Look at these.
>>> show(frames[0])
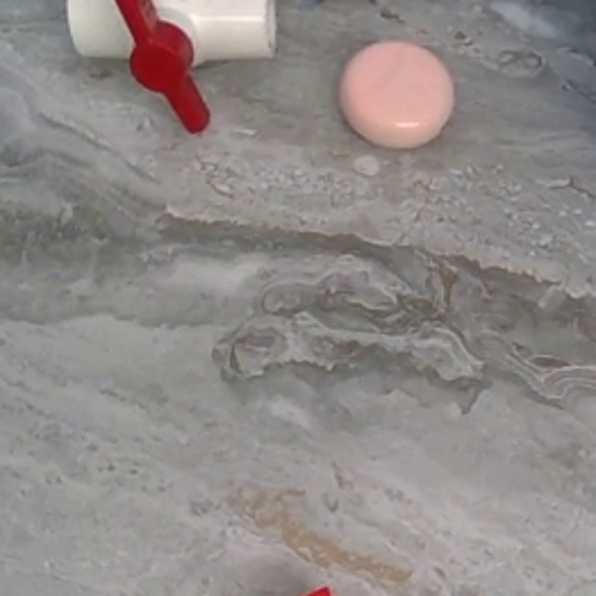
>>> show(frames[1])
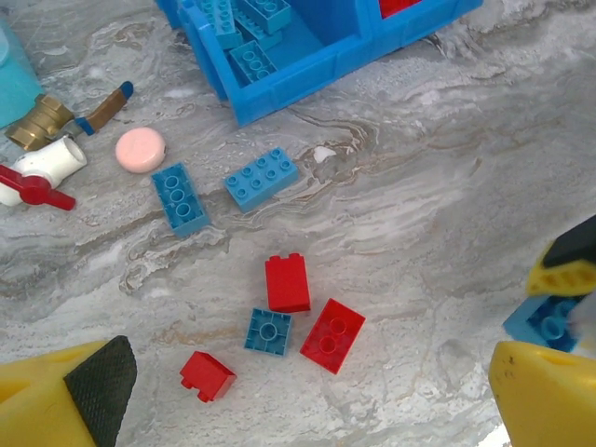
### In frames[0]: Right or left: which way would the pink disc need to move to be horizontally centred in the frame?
Left

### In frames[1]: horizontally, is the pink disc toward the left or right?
Left

